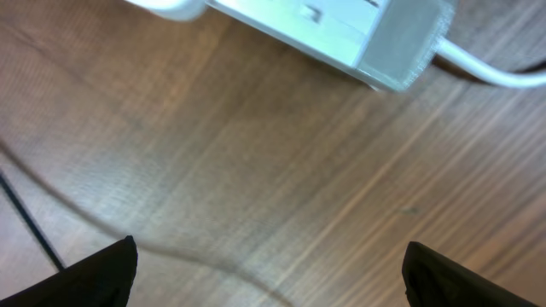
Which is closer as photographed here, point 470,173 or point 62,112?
point 62,112

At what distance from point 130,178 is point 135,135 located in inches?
1.07

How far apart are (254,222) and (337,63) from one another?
0.357 feet

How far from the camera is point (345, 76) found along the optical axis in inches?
6.13

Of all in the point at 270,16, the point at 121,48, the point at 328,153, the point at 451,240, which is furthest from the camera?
the point at 451,240

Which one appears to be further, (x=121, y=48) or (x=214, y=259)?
(x=214, y=259)

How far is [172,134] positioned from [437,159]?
0.17 meters

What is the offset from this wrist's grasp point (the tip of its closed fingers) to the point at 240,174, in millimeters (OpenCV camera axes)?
(-18, -22, 74)

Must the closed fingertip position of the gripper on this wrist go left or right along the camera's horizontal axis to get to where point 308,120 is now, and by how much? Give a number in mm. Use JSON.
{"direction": "right", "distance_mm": 22}

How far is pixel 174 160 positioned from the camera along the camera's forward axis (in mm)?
162

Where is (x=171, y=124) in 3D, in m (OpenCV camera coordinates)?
(-0.056, -0.016, 0.156)

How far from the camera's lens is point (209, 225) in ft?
0.58

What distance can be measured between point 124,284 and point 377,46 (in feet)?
0.44

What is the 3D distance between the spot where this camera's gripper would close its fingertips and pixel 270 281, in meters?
0.12

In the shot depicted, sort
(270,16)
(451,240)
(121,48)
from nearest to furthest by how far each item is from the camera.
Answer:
(270,16), (121,48), (451,240)

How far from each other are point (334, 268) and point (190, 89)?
6.08 inches

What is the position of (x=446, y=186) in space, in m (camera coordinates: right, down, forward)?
(0.118, 0.023, 0.184)

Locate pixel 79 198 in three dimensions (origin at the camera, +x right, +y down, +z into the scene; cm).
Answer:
(-11.4, 2.7, 16.5)

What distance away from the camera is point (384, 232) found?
0.19m

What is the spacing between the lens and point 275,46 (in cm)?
14.8

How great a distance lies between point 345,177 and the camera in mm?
175

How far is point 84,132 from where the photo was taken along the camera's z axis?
0.15 metres

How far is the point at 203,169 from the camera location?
16.5 centimetres

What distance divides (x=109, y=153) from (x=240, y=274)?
0.12m

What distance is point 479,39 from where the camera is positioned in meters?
0.15

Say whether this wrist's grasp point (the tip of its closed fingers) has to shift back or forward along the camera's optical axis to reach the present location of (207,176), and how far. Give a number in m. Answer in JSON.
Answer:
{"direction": "forward", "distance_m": 0.072}

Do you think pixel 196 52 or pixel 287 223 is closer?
pixel 196 52
